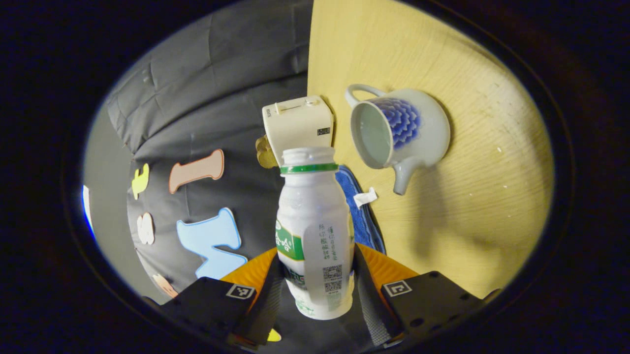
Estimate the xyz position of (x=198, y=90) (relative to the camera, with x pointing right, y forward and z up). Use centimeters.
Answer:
(-55.8, 47.2, 48.5)

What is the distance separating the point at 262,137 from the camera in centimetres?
38.3

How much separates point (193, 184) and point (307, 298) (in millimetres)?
639

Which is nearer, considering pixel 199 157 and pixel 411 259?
pixel 411 259

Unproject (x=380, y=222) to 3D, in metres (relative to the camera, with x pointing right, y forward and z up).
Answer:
(0.126, 0.274, -0.094)

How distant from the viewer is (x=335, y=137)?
0.38m

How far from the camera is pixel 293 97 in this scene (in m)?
0.53

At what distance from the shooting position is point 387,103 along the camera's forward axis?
0.276ft

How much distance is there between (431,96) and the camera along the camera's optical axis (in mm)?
91

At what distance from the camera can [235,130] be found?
1.673 ft

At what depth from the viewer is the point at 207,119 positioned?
49.5 cm

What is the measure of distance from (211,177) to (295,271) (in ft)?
1.88

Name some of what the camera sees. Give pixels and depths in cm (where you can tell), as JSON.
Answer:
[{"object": "blue cloth", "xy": [362, 217], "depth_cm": 28.7}, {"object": "water bottle", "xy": [314, 231]}, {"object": "teapot", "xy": [399, 132], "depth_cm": 8.3}, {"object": "toaster", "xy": [298, 123], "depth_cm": 32.1}, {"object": "worktop", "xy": [468, 206]}]

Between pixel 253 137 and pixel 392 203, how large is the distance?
1.699ft

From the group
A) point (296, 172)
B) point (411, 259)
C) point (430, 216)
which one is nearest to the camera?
point (296, 172)

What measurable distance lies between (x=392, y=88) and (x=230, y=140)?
567 mm

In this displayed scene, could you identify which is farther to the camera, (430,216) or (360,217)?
(360,217)

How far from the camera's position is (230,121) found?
504 mm
